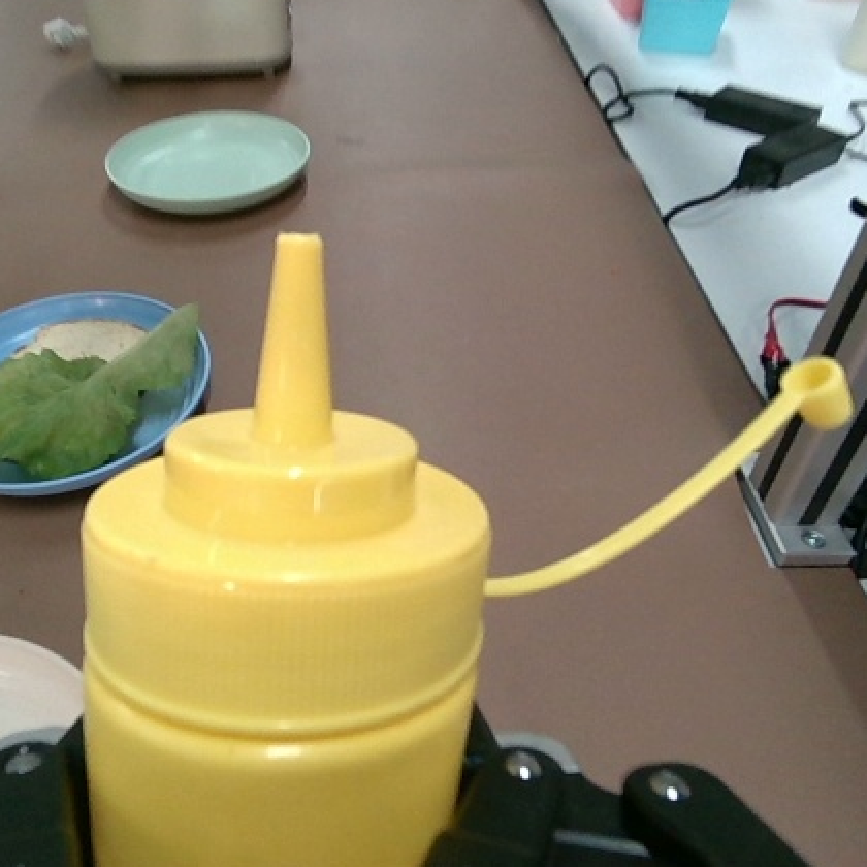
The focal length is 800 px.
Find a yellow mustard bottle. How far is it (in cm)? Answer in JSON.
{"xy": [285, 568], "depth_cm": 8.7}
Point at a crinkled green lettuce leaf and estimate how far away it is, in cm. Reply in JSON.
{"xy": [54, 418], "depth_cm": 48.9}
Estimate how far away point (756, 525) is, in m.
0.462
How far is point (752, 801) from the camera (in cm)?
34.7
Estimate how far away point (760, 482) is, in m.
0.461
